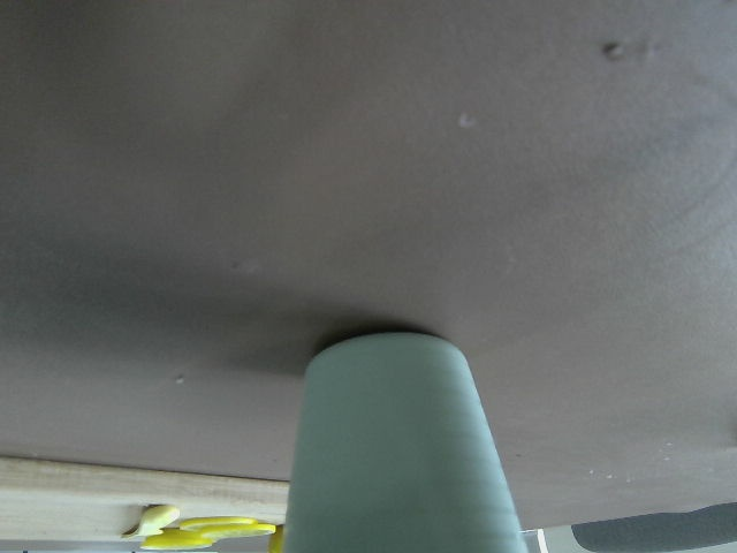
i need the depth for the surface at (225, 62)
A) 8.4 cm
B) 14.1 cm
A
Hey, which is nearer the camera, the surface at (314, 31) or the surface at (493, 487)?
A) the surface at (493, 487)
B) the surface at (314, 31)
B
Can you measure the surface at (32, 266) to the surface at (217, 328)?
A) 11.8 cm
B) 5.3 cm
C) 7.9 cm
B
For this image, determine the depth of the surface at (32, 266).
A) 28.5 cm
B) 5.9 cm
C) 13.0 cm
C
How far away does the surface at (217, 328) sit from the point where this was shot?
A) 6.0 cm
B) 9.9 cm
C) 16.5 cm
C
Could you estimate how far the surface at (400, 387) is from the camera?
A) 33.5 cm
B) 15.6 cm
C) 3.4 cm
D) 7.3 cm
B
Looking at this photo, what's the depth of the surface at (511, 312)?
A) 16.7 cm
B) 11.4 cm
A
